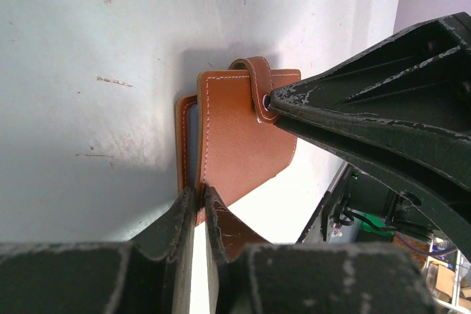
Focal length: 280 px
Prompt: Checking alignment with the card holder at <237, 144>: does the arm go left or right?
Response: Right, judging by the image.

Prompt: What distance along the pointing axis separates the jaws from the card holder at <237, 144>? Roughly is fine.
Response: I'd say 23 mm.

